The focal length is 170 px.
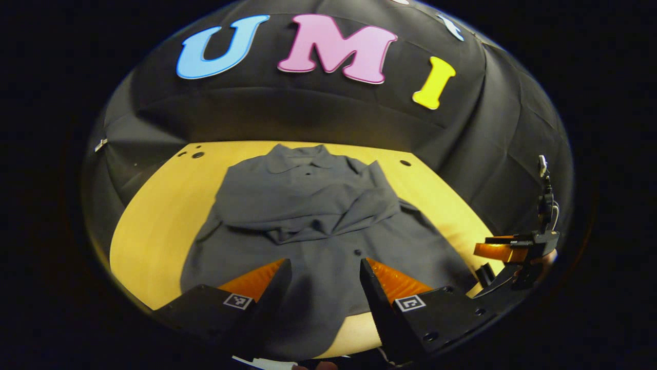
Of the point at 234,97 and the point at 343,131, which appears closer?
the point at 234,97

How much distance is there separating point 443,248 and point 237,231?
0.403 metres

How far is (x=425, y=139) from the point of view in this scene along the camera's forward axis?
2.109ft

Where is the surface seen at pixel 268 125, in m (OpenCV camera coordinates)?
(-0.215, -0.266, 0.536)

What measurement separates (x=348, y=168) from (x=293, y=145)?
0.829 feet

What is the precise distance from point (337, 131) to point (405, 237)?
1.592 feet

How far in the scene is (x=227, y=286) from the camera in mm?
75

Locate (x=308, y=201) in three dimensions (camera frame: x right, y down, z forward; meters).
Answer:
(-0.034, 0.026, 0.290)

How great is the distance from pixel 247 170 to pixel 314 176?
18.8cm

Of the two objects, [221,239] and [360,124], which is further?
[360,124]

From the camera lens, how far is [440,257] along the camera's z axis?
241 millimetres

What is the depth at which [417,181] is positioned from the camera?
516mm

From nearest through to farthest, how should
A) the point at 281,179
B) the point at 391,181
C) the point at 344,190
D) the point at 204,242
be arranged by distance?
1. the point at 204,242
2. the point at 344,190
3. the point at 281,179
4. the point at 391,181

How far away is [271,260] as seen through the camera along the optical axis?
21.9cm

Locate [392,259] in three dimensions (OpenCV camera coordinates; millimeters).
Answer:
(112, 137, 243)

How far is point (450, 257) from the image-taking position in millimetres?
239

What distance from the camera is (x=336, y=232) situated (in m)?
0.277

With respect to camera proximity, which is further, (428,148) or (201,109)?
(428,148)

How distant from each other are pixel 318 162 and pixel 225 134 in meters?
0.415

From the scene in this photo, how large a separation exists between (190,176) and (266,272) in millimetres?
452

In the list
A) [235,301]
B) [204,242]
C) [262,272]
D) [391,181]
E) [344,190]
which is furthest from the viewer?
[391,181]

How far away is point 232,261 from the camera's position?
0.201 meters

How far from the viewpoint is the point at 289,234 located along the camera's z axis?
0.254 m
